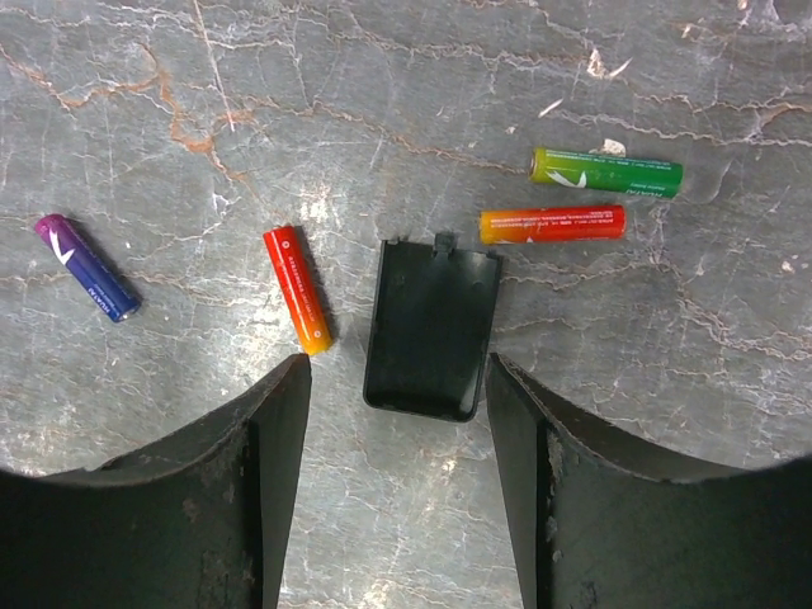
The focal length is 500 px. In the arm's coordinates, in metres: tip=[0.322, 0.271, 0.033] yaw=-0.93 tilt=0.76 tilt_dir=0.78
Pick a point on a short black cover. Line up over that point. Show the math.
Short black cover: pixel (435, 301)
Spot straight below the gripper: (403, 352)
Gap right in the picture ≈ 0.012 m
Gap up in the picture ≈ 0.017 m
Picture right, in the arm's axes = (cos(yaw), sin(yaw)) = (cos(-0.93), sin(-0.93)) = (0.598, -0.802)
Picture up, in the arm's axes = (-sin(yaw), cos(yaw)) = (0.802, 0.598)
Move = gap right × picture right + gap up × picture up = 0.012 × (0.598, -0.802) + 0.017 × (0.802, 0.598) = (0.021, 0.001) m
Target = tip + move = (0.322, 0.271) + (0.021, 0.001) = (0.343, 0.272) m
Length of the move = √(0.021² + 0.001²) = 0.021 m
Lined up to begin with (within 0.02 m)? 0.021 ≥ 0.02, so no
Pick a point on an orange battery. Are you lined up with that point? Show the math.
Orange battery: pixel (283, 244)
Spot straight below the gripper: (403, 352)
Gap right in the picture ≈ -0.037 m
Gap up in the picture ≈ 0.037 m
Picture right, in the arm's axes = (cos(yaw), sin(yaw)) = (cos(-0.93), sin(-0.93)) = (0.598, -0.802)
Picture up, in the arm's axes = (-sin(yaw), cos(yaw)) = (0.802, 0.598)
Move = gap right × picture right + gap up × picture up = -0.037 × (0.598, -0.802) + 0.037 × (0.802, 0.598) = (0.008, 0.052) m
Target = tip + move = (0.322, 0.271) + (0.008, 0.052) = (0.330, 0.323) m
Length of the move = √(0.008² + 0.052²) = 0.053 m
Lined up (within 0.02 m)? 0.053 ≥ 0.02, so no
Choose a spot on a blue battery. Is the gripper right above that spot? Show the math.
Blue battery: pixel (114, 298)
Spot straight below the gripper: (403, 352)
Gap right in the picture ≈ -0.100 m
Gap up in the picture ≈ 0.018 m
Picture right, in the arm's axes = (cos(yaw), sin(yaw)) = (cos(-0.93), sin(-0.93)) = (0.598, -0.802)
Picture up, in the arm's axes = (-sin(yaw), cos(yaw)) = (0.802, 0.598)
Move = gap right × picture right + gap up × picture up = -0.100 × (0.598, -0.802) + 0.018 × (0.802, 0.598) = (-0.045, 0.091) m
Target = tip + move = (0.322, 0.271) + (-0.045, 0.091) = (0.277, 0.362) m
Length of the move = √((-0.045)² + 0.091²) = 0.102 m
Lined up (within 0.02 m)? 0.102 ≥ 0.02, so no
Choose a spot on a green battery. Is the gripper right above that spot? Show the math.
Green battery: pixel (576, 170)
Spot straight below the gripper: (403, 352)
Gap right in the picture ≈ 0.053 m
Gap up in the picture ≈ 0.058 m
Picture right, in the arm's axes = (cos(yaw), sin(yaw)) = (cos(-0.93), sin(-0.93)) = (0.598, -0.802)
Picture up, in the arm's axes = (-sin(yaw), cos(yaw)) = (0.802, 0.598)
Move = gap right × picture right + gap up × picture up = 0.053 × (0.598, -0.802) + 0.058 × (0.802, 0.598) = (0.078, -0.008) m
Target = tip + move = (0.322, 0.271) + (0.078, -0.008) = (0.400, 0.263) m
Length of the move = √(0.078² + (-0.008)²) = 0.078 m
Lined up (within 0.02 m)? 0.078 ≥ 0.02, so no
